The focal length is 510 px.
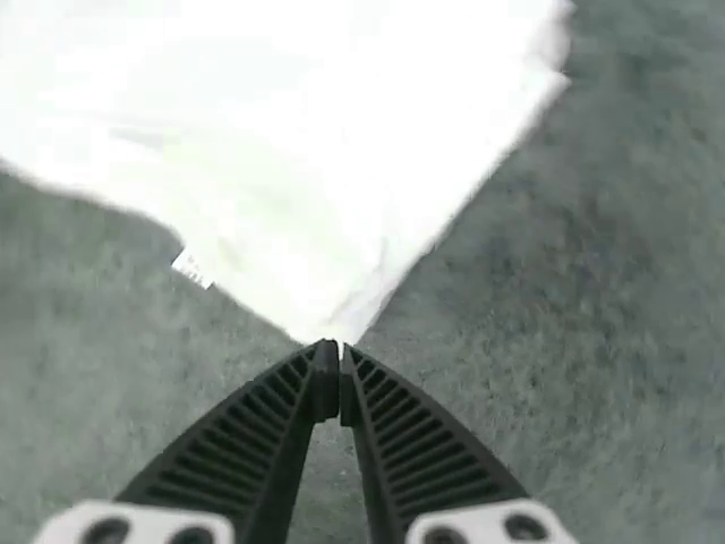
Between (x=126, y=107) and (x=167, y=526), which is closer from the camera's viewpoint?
(x=167, y=526)

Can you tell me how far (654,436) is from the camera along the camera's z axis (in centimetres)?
21.5

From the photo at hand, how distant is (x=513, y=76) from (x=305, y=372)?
0.469ft

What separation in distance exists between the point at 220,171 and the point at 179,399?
9.0cm

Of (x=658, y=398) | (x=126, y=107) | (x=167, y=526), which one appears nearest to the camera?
(x=167, y=526)

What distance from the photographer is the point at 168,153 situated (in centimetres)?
19.1

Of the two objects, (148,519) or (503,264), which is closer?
(148,519)

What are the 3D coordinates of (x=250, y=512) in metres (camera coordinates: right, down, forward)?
(-0.019, 0.037, 0.079)

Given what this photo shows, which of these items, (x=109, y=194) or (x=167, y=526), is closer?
(x=167, y=526)

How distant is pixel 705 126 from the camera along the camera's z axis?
204mm

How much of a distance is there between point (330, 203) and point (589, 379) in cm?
12.8

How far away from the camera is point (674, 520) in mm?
220

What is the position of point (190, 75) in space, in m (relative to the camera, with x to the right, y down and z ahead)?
(-0.067, -0.073, 0.189)

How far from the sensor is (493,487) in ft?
0.279

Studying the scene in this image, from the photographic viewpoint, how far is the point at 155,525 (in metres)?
0.071

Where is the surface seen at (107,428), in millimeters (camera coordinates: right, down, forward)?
(-104, 61, 200)

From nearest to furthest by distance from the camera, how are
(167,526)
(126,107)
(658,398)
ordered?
(167,526) < (126,107) < (658,398)

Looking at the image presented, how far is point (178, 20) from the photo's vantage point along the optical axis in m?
0.187

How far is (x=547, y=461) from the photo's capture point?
21.3 cm

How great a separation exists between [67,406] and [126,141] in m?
0.104

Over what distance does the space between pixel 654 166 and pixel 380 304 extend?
0.122 m

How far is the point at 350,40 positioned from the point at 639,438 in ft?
0.651

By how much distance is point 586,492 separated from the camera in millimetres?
216
